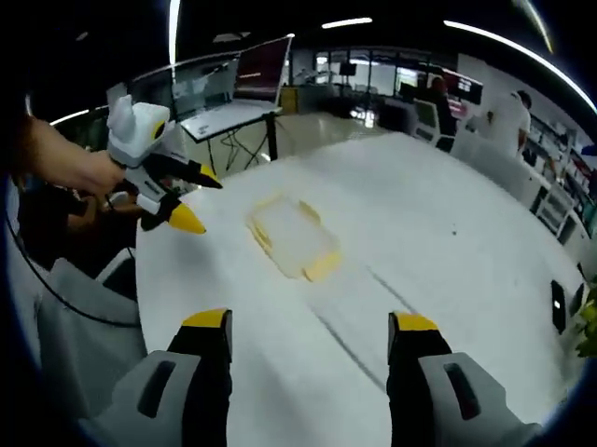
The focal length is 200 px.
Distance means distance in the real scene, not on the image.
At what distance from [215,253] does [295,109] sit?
484.9 cm

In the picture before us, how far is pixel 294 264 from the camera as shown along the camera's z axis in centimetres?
29.3

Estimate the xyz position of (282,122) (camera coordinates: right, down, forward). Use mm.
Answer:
(-514, -2180, 3706)

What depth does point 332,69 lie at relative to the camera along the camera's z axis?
3.699 m

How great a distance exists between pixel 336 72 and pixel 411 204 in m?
5.018

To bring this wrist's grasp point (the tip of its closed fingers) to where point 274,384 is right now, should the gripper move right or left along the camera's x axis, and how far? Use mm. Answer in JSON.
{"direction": "left", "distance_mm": 47}

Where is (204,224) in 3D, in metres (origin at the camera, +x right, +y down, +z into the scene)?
(-0.205, -0.004, 0.360)

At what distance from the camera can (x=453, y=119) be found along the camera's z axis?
5.355 ft

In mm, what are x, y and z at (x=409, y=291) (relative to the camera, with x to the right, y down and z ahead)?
(153, 97, 254)

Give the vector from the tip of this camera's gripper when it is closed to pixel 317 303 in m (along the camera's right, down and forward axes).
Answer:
(0.003, 0.046, 0.121)

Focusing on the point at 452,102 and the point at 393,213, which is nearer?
the point at 393,213

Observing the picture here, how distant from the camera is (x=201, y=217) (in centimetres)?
37.7

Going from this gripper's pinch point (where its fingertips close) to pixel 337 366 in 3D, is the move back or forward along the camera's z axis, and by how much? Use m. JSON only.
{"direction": "forward", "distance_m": 0.058}

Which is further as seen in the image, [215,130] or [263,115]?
[263,115]

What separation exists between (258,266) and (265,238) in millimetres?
44

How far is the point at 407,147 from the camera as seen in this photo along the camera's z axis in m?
0.713

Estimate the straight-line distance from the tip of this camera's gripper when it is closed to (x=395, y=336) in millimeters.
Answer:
59

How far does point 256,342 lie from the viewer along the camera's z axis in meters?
0.207

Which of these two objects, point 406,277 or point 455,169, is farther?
point 455,169

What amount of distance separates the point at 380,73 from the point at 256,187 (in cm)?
477.8

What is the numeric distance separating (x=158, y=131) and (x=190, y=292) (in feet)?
0.751

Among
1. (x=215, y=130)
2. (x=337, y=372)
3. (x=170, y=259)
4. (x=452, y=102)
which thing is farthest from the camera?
(x=452, y=102)

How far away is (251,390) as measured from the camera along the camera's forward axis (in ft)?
0.524

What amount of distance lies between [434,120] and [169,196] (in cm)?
243.6

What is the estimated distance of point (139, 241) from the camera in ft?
1.055

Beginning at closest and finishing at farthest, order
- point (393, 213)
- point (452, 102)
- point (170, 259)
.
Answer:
point (170, 259) < point (393, 213) < point (452, 102)

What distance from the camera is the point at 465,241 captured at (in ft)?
1.057
